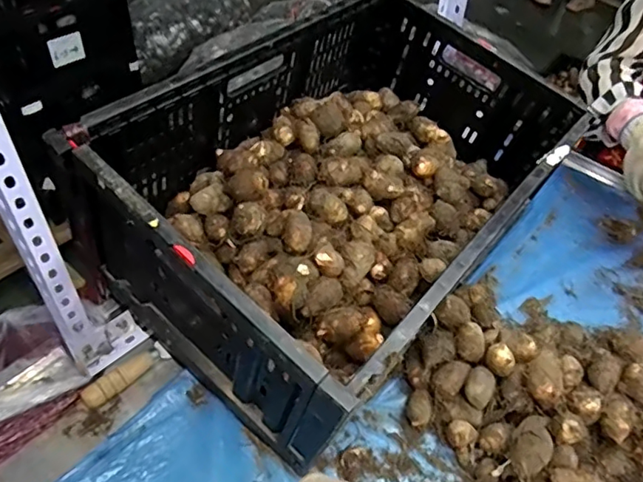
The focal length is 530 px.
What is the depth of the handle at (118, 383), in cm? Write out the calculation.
Opposite edges: (84, 404), (155, 352)
Physical size ≈ 10.6 cm
Size in pixels = √((155 − 84)² + (404 − 352)²) = 88 px
Distance from the camera = focal length × physical size / size in pixels = 530 × 10.6 / 88 = 63.8 cm
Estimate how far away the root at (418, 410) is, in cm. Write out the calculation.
Opposite edges: (418, 388), (418, 427)
Physical size ≈ 4.8 cm
Size in pixels = 427 − 388 = 39 px
Distance from the camera = focal length × physical size / size in pixels = 530 × 4.8 / 39 = 65.2 cm
